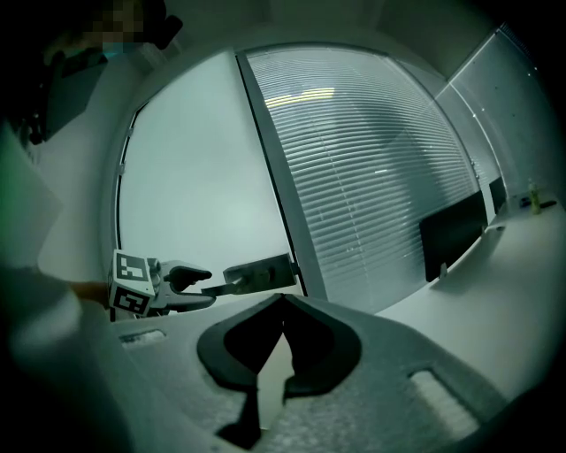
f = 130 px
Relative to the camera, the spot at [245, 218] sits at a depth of 39.5 centimetres.
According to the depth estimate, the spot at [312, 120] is 41.7 centimetres from the camera.
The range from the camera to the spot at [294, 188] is 38.2 centimetres.
